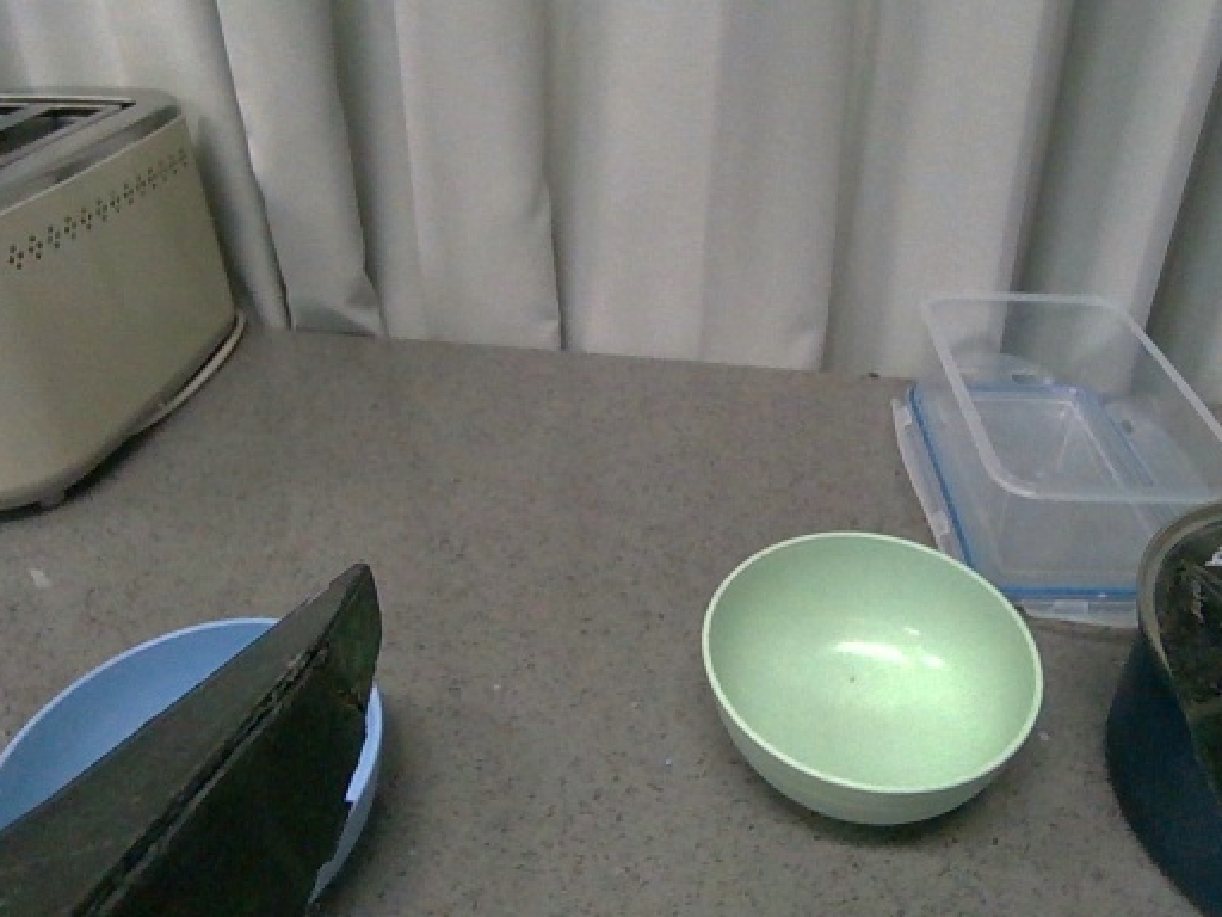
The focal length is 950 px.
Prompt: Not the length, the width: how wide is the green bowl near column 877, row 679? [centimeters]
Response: about 13.3 cm

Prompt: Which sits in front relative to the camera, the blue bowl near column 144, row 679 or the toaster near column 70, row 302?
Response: the blue bowl

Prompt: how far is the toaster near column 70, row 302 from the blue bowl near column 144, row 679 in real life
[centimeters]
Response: about 25.3 cm

